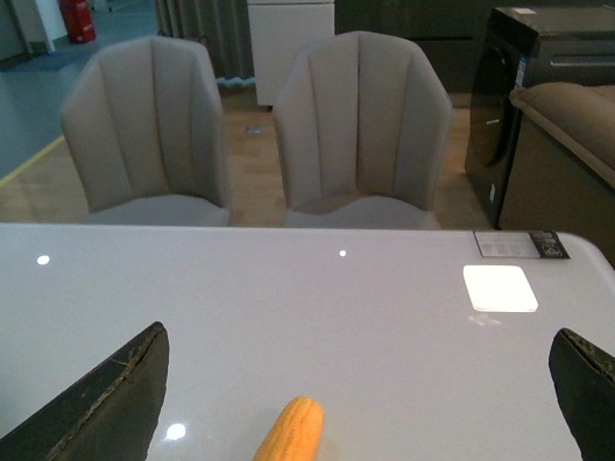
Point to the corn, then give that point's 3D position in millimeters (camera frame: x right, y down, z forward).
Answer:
(276, 458), at (-26, 190, 382)

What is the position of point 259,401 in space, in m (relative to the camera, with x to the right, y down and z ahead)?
(-0.052, 0.184, 0.497)

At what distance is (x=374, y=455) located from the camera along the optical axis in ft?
1.44

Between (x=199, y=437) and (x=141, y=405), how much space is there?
41.9 cm

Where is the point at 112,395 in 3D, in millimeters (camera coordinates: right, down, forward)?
(-33, 28, 77)

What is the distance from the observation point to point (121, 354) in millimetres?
87

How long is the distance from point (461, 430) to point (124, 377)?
18.16 inches

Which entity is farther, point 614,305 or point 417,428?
point 614,305

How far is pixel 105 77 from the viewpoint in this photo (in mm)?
1177

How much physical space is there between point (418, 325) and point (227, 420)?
0.882ft

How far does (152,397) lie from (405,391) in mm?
461

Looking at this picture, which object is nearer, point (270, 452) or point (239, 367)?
point (270, 452)

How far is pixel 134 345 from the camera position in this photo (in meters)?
0.09

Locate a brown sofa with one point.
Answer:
[612, 141]

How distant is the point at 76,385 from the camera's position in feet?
0.26

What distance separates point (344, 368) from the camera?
53.8cm

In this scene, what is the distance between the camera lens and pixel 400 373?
52.9cm

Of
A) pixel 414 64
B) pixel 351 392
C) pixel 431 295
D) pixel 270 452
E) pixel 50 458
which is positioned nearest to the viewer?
pixel 50 458

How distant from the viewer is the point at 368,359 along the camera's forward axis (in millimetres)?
551
